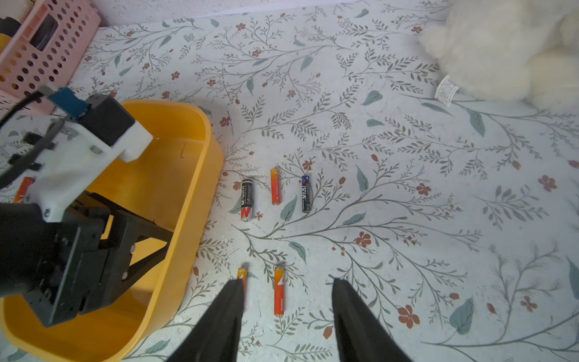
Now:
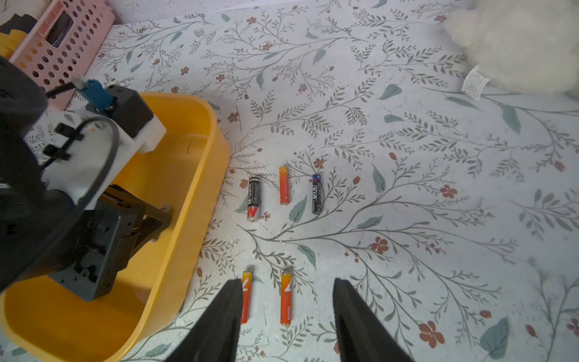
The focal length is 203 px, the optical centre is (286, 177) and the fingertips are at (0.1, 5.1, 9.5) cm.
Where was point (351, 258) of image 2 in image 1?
[338, 251]
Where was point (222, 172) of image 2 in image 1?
[217, 175]
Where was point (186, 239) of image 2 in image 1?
[185, 241]
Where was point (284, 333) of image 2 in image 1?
[278, 323]
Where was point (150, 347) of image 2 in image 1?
[150, 344]
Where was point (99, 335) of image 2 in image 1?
[101, 336]
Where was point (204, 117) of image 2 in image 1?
[198, 122]
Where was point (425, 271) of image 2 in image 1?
[403, 261]
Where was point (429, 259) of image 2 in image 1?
[406, 251]
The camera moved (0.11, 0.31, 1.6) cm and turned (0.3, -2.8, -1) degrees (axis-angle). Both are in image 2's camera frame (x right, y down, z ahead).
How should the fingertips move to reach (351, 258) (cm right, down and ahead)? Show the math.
Match in image 1: (338, 251)
Lens distortion: small
With the camera's turn undone = (338, 251) rotated by (-0.3, 2.8, 1) degrees = (347, 254)
Shift in x = 347 − 351 = -4 px, too small to triangulate
Depth ≈ 20.8 cm
Right of the camera ≈ 6.7 cm
Down from the camera ≈ 7.7 cm
From the fingertips = (right, down, depth) − fingertips = (6.7, 7.7, 20.8) − (0.1, 5.1, 9.5) = (6.6, 2.6, 11.3) cm
Between the fingers? no
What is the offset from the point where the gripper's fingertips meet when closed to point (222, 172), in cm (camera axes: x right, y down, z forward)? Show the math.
Match in image 1: (217, 175)
Lens distortion: small
With the camera's turn undone = (217, 175) rotated by (-0.3, 2.8, 1) degrees = (228, 175)
Shift in x = 228 − 222 = 6 px, too small to triangulate
Depth ≈ 24.7 cm
Right of the camera ≈ -7.9 cm
Down from the camera ≈ -0.5 cm
From the fingertips = (right, down, depth) − fingertips = (-7.9, -0.5, 24.7) − (0.1, 5.1, 9.5) = (-8.0, -5.6, 15.2) cm
Between the fingers? no
